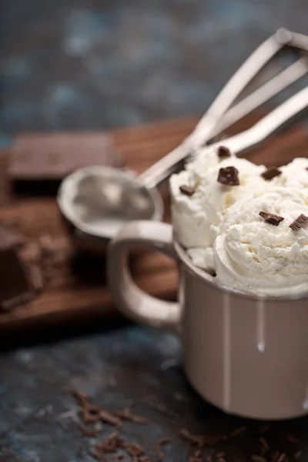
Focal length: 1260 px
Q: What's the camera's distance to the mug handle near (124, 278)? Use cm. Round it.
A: 63 cm
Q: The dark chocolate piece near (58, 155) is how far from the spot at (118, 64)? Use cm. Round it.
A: 18 cm
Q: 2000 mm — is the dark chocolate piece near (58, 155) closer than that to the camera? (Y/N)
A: Y
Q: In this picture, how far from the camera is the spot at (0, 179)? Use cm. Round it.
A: 76 cm
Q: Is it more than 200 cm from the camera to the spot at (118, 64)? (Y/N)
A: N
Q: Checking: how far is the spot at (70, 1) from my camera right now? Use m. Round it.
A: 1.00 m
